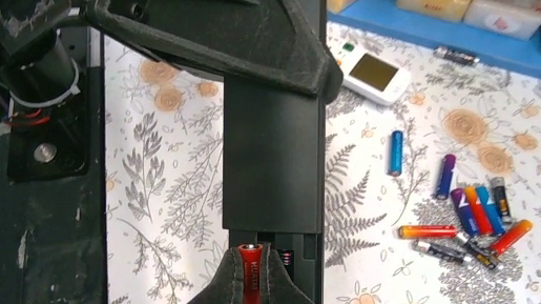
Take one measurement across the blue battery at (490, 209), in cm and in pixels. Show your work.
Physical size ≈ 4.2 cm
Opposite edges: (481, 187), (500, 234)
Size in pixels = √((500 − 481)² + (234 − 187)²) = 51 px
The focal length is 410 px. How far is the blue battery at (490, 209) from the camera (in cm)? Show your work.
Depth = focal length × physical size / size in pixels = 410 × 4.2 / 51 = 33.8 cm
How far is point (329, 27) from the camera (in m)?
0.440
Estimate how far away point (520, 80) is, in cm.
41.0
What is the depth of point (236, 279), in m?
0.111
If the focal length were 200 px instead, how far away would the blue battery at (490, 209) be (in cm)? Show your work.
Depth = focal length × physical size / size in pixels = 200 × 4.2 / 51 = 16.5 cm
